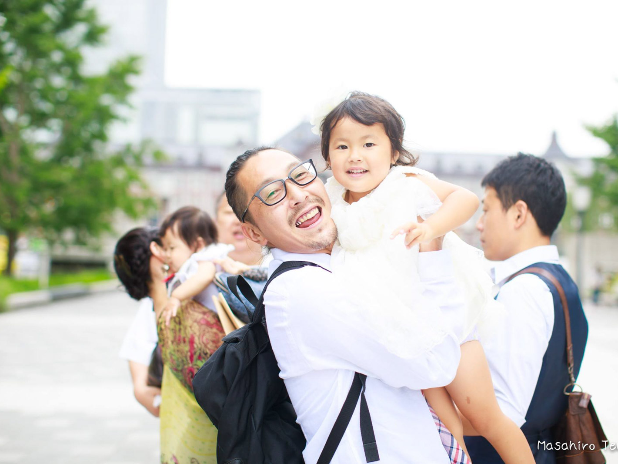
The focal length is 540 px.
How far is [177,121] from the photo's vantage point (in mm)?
75418

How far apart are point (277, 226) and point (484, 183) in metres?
1.36

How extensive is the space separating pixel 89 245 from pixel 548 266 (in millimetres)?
23275

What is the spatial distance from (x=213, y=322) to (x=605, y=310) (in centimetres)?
2203

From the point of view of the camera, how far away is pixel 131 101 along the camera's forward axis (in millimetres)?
25934

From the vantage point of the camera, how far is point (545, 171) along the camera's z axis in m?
2.56

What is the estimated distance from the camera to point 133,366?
3244 mm

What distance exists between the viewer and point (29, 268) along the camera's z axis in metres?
29.6

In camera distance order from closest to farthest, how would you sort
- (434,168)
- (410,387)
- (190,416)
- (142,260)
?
(410,387)
(190,416)
(142,260)
(434,168)

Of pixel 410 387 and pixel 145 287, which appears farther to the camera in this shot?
pixel 145 287

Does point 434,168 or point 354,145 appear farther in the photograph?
point 434,168

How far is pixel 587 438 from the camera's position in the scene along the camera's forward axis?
7.41 ft

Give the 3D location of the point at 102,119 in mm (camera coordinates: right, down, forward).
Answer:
(-8135, -4424, 21613)

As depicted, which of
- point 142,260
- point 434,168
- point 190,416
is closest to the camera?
point 190,416

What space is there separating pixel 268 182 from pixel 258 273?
0.53 metres

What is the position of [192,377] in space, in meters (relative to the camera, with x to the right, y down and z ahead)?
(-0.45, 0.56, 2.09)

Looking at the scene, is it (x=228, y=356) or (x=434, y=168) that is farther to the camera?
(x=434, y=168)

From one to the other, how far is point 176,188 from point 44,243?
35430 millimetres

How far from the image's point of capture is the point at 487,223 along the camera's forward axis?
266 centimetres

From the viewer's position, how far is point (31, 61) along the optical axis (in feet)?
66.9

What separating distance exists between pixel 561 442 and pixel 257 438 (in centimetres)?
142

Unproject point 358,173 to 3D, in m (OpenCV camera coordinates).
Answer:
(0.20, -0.24, 2.21)

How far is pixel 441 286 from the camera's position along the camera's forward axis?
6.03 ft
